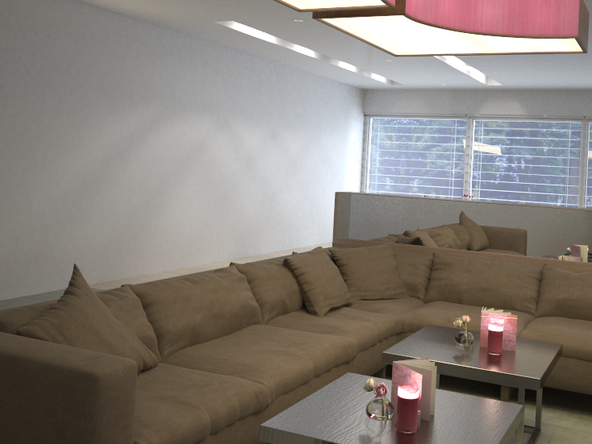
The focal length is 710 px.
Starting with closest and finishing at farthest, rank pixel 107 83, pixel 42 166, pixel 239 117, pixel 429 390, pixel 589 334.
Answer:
pixel 429 390 < pixel 589 334 < pixel 42 166 < pixel 107 83 < pixel 239 117

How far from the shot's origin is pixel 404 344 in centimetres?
324

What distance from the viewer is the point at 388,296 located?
436cm

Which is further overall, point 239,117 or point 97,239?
point 239,117

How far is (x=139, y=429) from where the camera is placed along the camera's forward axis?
220 centimetres

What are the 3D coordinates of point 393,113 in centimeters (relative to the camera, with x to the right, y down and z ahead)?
(163, -180, 1166)

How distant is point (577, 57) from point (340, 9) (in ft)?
17.2

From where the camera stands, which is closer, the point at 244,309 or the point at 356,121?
the point at 244,309

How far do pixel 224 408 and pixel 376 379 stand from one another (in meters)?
0.58

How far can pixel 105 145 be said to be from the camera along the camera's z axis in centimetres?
662

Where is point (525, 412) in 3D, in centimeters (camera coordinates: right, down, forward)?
(116, 96, 367)

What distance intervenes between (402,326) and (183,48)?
4604mm

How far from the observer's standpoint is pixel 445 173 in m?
11.4

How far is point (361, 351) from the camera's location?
356 centimetres

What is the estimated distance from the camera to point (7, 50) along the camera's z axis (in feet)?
18.3

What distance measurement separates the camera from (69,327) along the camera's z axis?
242cm

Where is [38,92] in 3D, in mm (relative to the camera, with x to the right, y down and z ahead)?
(-2111, -1068, 5882)

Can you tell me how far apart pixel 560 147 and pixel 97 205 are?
710cm

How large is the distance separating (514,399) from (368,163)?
8.39 meters

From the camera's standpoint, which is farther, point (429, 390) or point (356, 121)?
point (356, 121)

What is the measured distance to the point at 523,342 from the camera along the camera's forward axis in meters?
3.38

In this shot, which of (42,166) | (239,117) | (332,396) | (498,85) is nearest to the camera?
(332,396)

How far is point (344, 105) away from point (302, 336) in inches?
324
